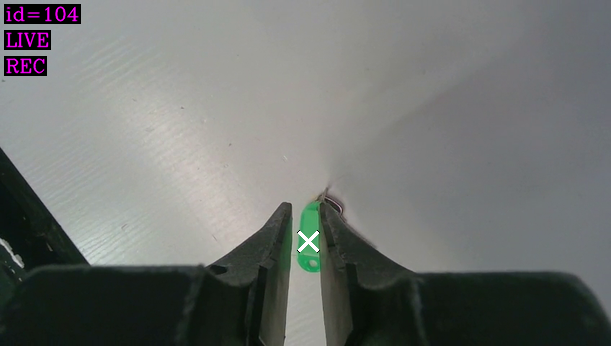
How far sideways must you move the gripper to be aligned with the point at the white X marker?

0.2 cm to the right.

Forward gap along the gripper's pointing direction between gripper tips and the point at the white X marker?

1.2 cm.

